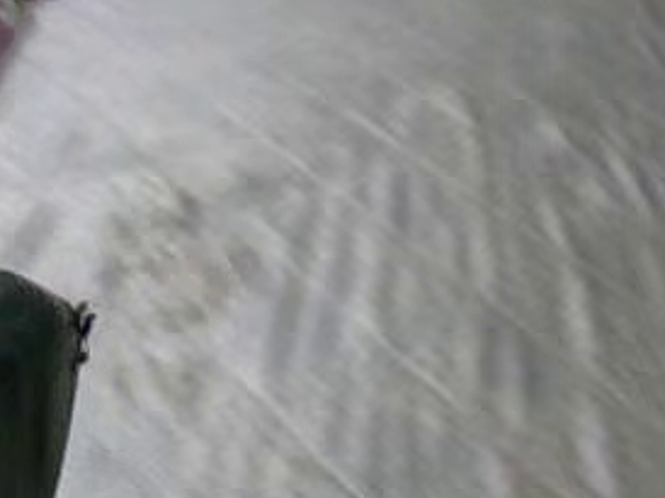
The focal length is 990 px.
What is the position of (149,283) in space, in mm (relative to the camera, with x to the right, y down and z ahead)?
(-127, 24, 685)

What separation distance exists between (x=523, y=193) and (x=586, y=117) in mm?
174

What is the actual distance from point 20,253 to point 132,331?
115 mm

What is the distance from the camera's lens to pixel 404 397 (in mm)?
618

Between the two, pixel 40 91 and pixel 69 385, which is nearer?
pixel 69 385

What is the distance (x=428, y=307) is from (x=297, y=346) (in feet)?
0.345

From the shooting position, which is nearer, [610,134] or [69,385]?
[69,385]

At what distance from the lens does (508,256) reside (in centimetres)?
75.7

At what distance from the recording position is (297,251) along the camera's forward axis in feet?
2.405

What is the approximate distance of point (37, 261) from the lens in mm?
690

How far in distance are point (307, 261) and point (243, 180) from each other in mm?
114

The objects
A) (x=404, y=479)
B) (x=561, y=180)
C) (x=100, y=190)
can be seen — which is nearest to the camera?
(x=404, y=479)

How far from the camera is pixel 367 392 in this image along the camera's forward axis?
61.9 centimetres

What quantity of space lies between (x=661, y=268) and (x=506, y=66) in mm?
347

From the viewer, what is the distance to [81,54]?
37.52 inches

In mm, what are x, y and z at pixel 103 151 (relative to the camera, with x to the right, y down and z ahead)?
(-190, -79, 818)

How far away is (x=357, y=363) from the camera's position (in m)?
0.639

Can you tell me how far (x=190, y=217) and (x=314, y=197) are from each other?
0.103 metres

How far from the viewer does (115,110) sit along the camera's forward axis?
2.865 ft

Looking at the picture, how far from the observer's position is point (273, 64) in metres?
0.984

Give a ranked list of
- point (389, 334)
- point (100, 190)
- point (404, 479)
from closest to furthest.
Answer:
point (404, 479)
point (389, 334)
point (100, 190)

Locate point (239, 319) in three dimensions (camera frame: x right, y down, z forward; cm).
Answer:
(-6.3, 4.8, 66.3)

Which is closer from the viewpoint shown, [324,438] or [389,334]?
[324,438]
